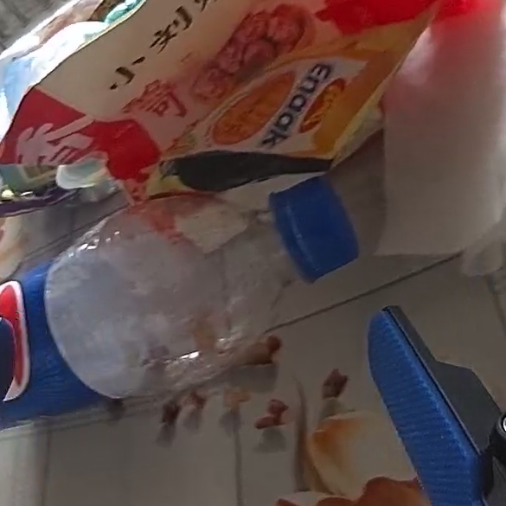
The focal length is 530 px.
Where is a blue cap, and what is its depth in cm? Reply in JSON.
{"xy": [313, 225], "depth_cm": 16.5}
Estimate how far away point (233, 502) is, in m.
0.16
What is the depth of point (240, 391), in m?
0.19
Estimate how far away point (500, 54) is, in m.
0.17
